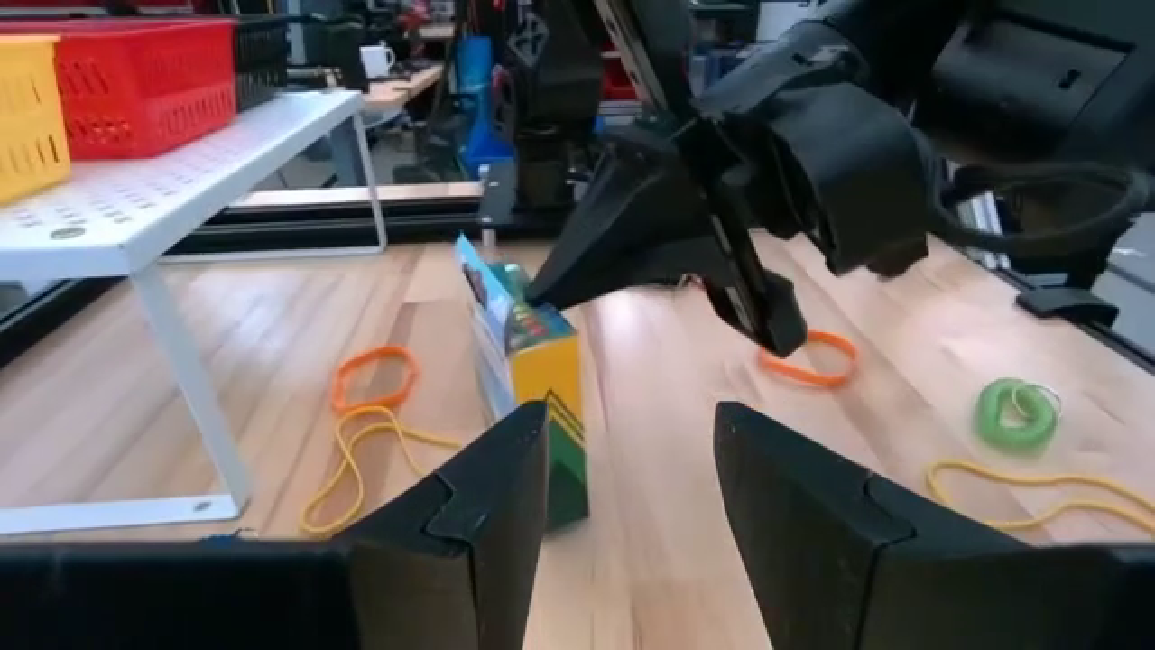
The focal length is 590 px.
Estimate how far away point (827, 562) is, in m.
0.067
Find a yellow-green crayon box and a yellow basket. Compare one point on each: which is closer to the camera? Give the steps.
Yellow-green crayon box: pixel (527, 351), depth ≈ 20.5 cm
Yellow basket: pixel (33, 141), depth ≈ 24.1 cm
Compare the depths: 20.5 < 24.1
Answer: yellow-green crayon box
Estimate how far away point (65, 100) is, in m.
0.270
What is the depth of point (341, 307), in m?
0.439
